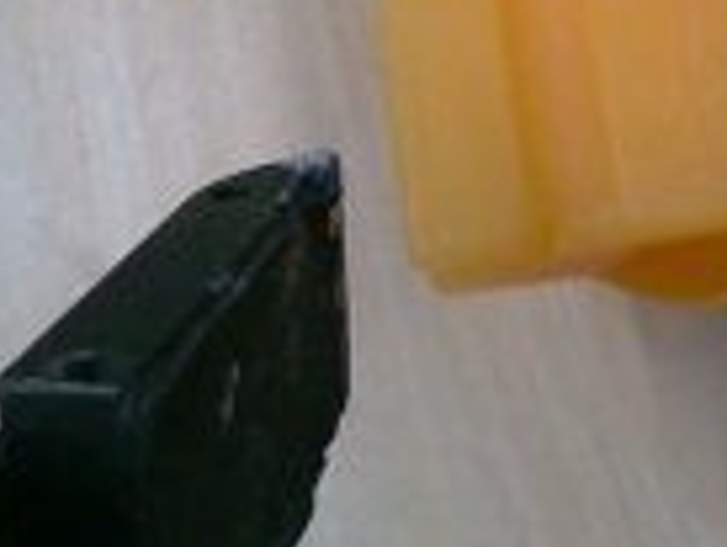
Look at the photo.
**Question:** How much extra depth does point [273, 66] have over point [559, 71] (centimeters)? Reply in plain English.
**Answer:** The depth gap between point [559, 71] and the farther point [273, 66] is 10.2 centimeters.

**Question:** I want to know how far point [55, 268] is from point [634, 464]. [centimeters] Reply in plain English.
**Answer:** The real-world distance between point [55, 268] and point [634, 464] is approximately 11.5 centimeters.

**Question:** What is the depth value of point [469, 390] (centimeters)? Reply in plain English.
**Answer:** In this image, the depth of point [469, 390] is roughly 21.9 centimeters.

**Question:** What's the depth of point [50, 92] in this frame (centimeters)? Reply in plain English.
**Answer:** The depth at point [50, 92] is 24.5 centimeters.

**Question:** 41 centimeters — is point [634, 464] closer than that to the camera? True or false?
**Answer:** true

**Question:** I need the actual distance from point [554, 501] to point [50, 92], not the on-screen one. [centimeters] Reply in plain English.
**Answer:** Taking depth into account, point [554, 501] and point [50, 92] are 12.7 centimeters apart.

